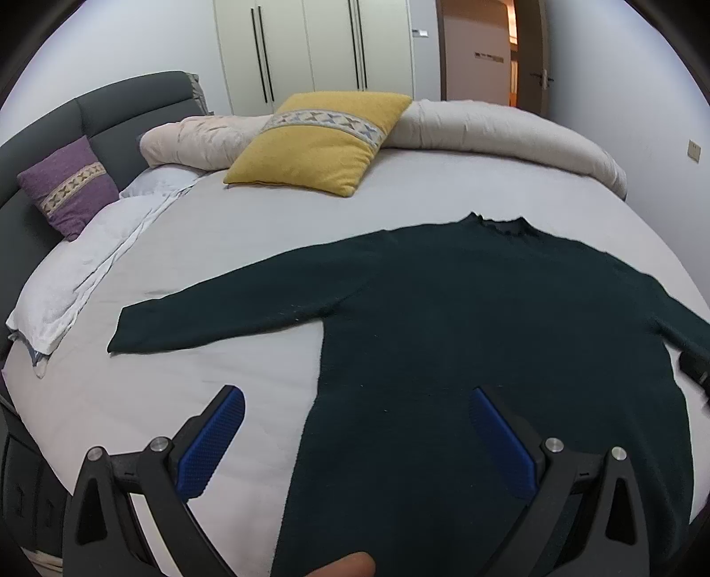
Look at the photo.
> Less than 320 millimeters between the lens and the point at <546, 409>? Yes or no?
Yes.
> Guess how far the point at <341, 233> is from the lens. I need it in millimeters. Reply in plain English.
From the viewpoint of this photo, the point at <341, 233> is 396 millimeters away.
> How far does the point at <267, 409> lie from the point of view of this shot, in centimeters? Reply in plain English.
The point at <267, 409> lies at roughly 21.4 centimeters from the camera.
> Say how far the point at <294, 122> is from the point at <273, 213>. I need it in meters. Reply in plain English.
Taking depth into account, the point at <294, 122> and the point at <273, 213> are 0.275 meters apart.
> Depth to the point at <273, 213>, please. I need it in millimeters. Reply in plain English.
From the viewpoint of this photo, the point at <273, 213> is 470 millimeters away.
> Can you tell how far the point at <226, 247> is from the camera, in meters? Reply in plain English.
From where the picture was taken, the point at <226, 247> is about 0.407 meters away.
